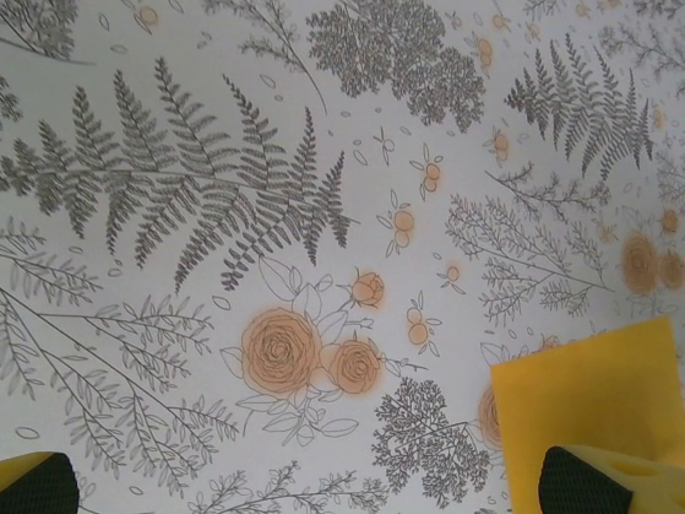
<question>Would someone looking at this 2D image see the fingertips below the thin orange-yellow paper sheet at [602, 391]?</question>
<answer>yes</answer>
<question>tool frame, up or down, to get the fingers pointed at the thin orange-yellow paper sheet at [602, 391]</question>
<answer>down</answer>
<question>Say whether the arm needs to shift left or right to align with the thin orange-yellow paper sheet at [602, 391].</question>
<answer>right</answer>
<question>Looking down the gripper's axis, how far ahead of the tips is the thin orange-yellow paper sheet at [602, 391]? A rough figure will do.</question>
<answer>19 centimeters</answer>
